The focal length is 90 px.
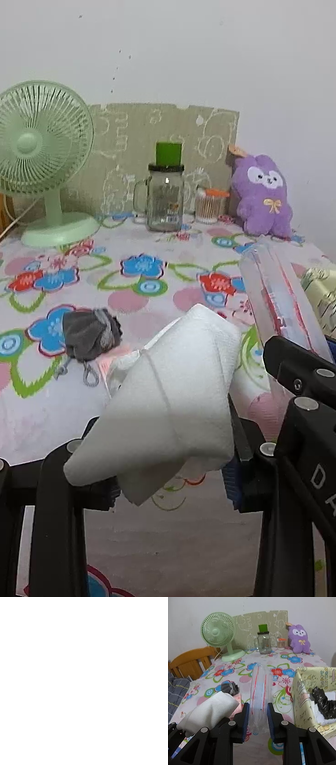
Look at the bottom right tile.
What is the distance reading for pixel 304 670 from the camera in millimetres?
189

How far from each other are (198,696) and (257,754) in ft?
1.055

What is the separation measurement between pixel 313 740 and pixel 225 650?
30.73 inches

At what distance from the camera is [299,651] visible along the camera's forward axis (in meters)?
0.477

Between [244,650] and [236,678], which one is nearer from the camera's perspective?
[236,678]

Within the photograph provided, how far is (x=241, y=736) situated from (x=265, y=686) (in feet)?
0.256

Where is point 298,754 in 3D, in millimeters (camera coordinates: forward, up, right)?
(39, -48, 29)

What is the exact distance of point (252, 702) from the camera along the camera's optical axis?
0.386 ft

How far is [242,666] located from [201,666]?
60.6 centimetres

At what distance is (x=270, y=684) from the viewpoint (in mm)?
131

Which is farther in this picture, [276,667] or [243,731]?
[276,667]

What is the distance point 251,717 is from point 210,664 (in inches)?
31.93

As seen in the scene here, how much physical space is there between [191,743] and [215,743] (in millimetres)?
24

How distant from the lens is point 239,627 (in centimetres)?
58.6

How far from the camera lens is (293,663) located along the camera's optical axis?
40.2cm

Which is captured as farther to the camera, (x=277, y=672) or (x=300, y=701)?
(x=277, y=672)

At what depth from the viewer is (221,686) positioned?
11.88 inches

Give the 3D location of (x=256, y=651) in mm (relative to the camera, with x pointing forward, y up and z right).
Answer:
(619, 210, 33)

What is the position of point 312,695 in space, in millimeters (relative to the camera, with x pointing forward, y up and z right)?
(197, -37, 158)

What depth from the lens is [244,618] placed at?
537 mm

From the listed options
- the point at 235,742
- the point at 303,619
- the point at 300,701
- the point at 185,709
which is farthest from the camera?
the point at 303,619

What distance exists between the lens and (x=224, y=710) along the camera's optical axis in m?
0.110

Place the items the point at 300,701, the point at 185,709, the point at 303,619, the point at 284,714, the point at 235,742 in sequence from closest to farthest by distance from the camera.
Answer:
1. the point at 235,742
2. the point at 300,701
3. the point at 284,714
4. the point at 185,709
5. the point at 303,619
